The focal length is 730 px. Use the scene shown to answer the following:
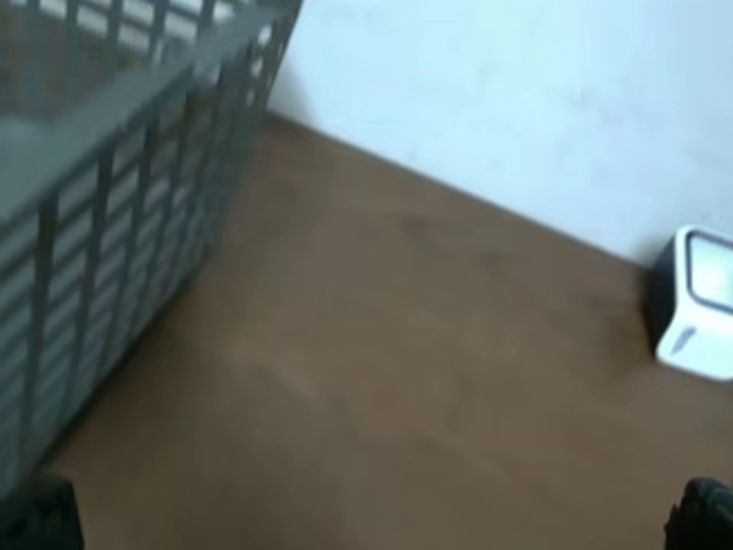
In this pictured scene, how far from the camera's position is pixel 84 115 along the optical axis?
0.25m

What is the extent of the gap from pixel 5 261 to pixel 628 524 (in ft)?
1.55

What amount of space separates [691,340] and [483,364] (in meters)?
0.20

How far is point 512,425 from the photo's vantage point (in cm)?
57.8

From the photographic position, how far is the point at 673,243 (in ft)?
2.30

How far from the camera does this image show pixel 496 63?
71.0cm

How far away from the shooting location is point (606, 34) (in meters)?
0.67

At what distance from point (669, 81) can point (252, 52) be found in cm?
45.9

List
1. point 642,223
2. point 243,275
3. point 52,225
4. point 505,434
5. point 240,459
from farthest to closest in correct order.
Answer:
point 642,223 > point 243,275 > point 505,434 > point 240,459 > point 52,225

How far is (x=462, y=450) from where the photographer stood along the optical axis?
54.5 centimetres

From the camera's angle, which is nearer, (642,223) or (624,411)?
(624,411)

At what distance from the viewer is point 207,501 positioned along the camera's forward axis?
45.8 centimetres

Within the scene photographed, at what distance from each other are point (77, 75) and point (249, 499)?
0.36 metres

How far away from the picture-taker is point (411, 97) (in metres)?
0.76

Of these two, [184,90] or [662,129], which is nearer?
[184,90]

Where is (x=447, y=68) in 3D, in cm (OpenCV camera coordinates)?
(8.1, -20.7, 72.7)

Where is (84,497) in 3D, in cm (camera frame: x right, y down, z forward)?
(-16.9, 13.3, 43.8)

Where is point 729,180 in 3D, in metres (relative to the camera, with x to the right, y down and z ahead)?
(0.363, -0.094, 0.721)

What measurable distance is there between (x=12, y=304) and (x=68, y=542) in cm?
18.9

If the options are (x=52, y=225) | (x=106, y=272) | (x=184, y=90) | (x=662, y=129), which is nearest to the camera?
(x=52, y=225)

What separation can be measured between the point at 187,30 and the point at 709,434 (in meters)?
0.55

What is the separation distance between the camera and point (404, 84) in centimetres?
74.9

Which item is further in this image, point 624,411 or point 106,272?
point 624,411
